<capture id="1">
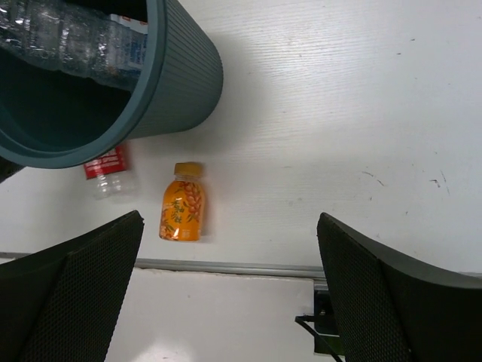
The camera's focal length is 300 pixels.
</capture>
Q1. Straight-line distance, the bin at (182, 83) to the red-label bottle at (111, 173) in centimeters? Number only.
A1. 26.1

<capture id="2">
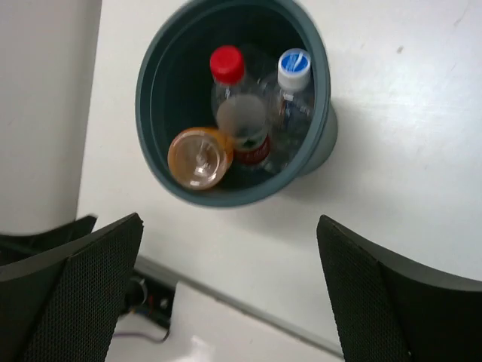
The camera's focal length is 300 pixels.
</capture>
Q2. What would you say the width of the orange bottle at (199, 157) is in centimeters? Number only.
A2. 6.6

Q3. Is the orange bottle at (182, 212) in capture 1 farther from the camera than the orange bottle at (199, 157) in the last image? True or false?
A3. True.

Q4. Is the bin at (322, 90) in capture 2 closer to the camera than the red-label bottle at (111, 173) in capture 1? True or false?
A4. True.

